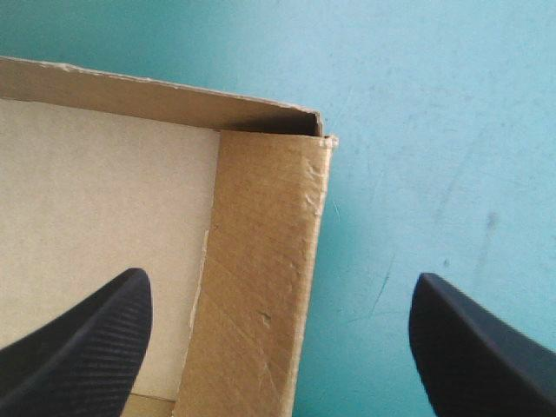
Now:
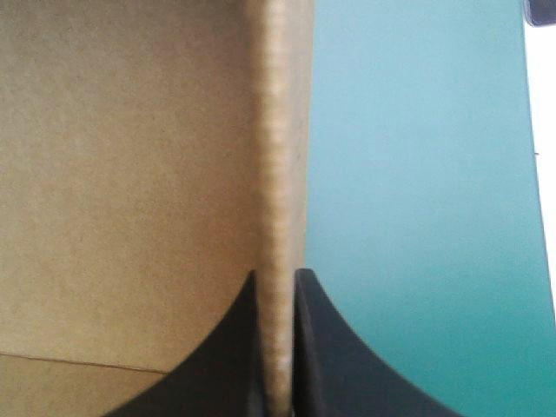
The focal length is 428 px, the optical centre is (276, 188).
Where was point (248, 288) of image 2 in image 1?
on the gripper
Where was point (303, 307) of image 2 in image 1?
on the gripper
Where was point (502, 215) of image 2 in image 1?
out of view
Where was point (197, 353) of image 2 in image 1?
on the gripper
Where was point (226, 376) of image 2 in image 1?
on the gripper
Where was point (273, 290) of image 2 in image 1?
moved
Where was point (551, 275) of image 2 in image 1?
out of view
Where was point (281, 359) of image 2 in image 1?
moved
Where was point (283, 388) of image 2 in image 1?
moved
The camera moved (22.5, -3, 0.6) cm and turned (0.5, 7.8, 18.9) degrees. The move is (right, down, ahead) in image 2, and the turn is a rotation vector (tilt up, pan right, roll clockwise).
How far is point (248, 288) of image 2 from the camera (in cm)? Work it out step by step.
Same point in image 1: it moves with the camera, so can't triangulate
Depth ≈ 10.4 cm
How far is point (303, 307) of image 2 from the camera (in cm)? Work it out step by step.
Same point in image 1: it moves with the camera, so can't triangulate
Depth ≈ 9.6 cm
